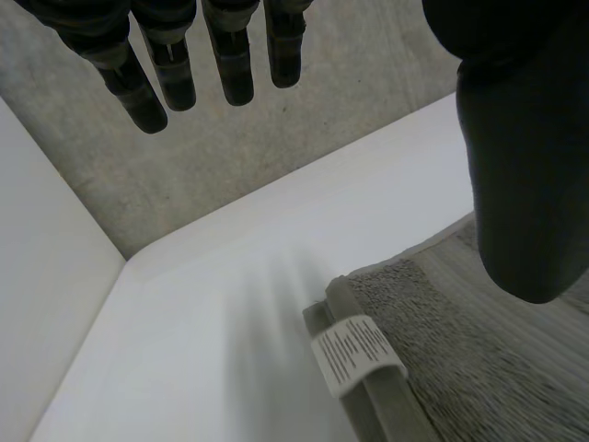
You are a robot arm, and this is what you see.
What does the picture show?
A black robotic hand reaches over a folded grey towel with a white tag, lying on a white surface beside a mottled grey area.
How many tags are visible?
One.
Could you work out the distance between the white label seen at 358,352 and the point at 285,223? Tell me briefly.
Best guess: 0.279 m.
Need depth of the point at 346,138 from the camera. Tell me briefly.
Around 0.617 m.
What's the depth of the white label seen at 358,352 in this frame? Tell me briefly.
Maybe 0.170 m.
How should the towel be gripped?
Gently pinch its folded edge.
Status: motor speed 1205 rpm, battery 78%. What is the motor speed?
1205 rpm.
